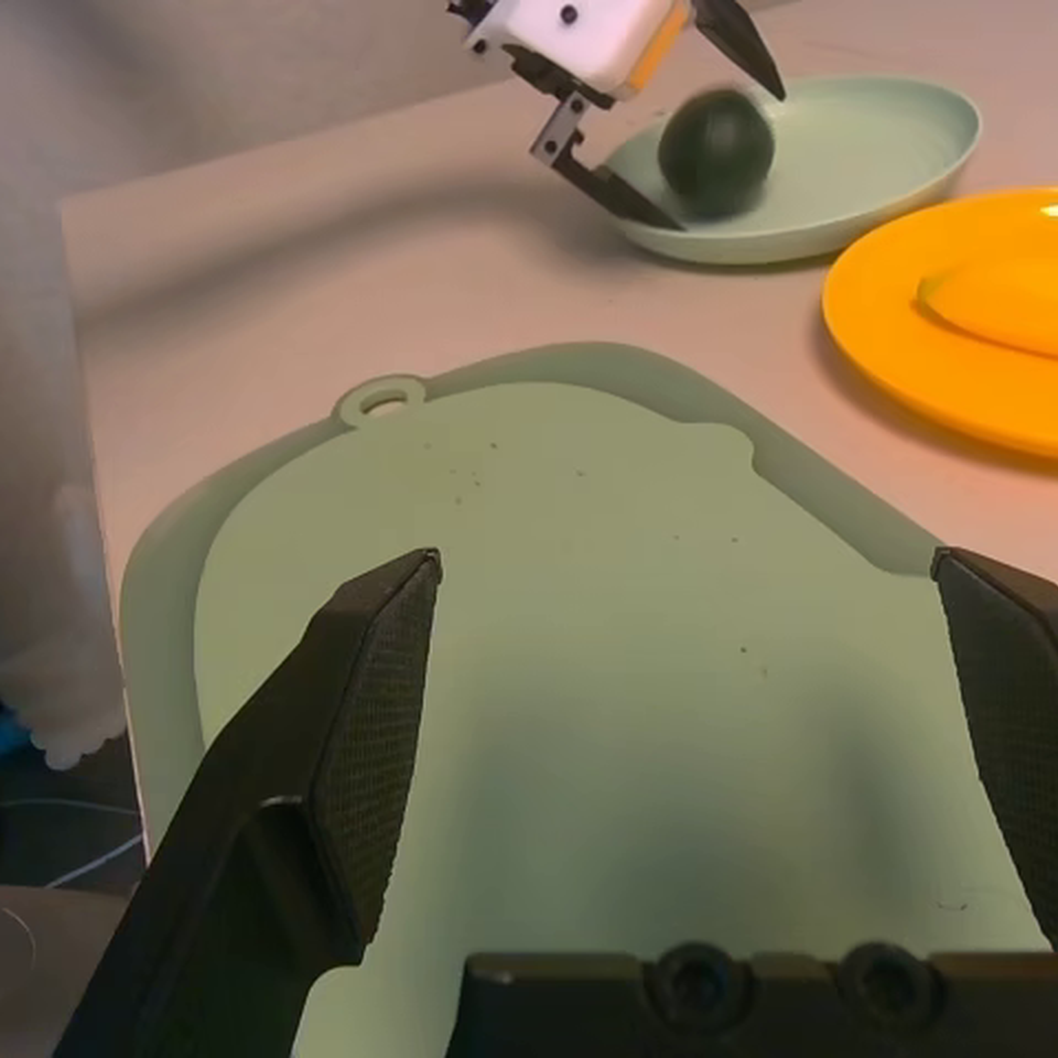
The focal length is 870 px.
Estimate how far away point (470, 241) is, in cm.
48.6
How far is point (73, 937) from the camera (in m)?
0.41
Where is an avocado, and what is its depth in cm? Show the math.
Pixel: (717, 142)
Edges: (684, 103), (750, 202)
Size in pixels = √((750 − 684)² + (202 − 103)²) = 119 px
True size ≈ 5.7 cm
Distance = focal length × true size ÷ size in pixels = 870 × 5.7 ÷ 119 = 41.7 cm
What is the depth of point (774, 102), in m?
0.54
